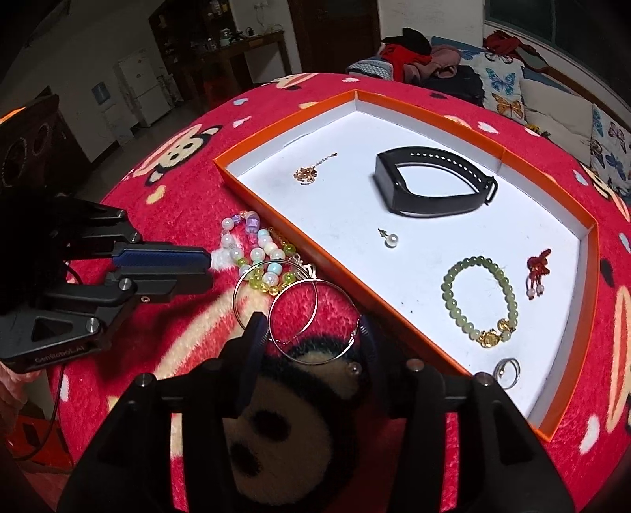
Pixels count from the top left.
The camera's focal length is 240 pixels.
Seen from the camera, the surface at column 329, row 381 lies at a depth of 11cm.
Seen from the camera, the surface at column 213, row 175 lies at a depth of 23cm.
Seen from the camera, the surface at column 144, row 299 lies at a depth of 10cm.
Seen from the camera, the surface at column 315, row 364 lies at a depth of 12cm.
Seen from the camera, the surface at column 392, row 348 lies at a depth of 9cm.
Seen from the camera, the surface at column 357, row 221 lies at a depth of 16cm.
